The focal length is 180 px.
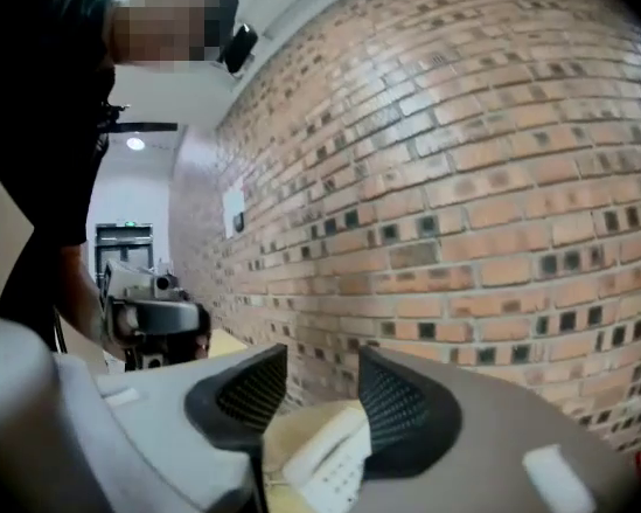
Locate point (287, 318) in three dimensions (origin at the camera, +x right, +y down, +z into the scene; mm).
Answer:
(-136, 257, 701)

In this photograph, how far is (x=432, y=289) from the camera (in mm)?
355

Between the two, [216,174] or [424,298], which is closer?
[424,298]

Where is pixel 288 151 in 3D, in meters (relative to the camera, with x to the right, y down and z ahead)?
(-0.127, -0.422, 0.641)

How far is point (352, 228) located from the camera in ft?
1.59

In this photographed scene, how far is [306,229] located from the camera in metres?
0.60

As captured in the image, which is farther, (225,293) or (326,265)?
(225,293)

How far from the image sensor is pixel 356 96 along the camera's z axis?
0.43 meters

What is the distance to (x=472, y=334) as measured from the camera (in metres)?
0.29

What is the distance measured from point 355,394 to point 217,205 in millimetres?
1398

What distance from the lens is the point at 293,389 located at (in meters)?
0.72

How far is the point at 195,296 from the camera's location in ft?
6.18

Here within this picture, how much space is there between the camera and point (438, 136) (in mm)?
312

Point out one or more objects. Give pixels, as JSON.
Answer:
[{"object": "phone", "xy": [327, 458]}]

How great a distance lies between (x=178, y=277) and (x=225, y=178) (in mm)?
2907

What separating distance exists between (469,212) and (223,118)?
5.936ft

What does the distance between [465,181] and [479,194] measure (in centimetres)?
4.0

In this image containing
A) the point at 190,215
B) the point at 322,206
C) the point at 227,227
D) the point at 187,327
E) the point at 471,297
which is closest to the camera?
the point at 187,327
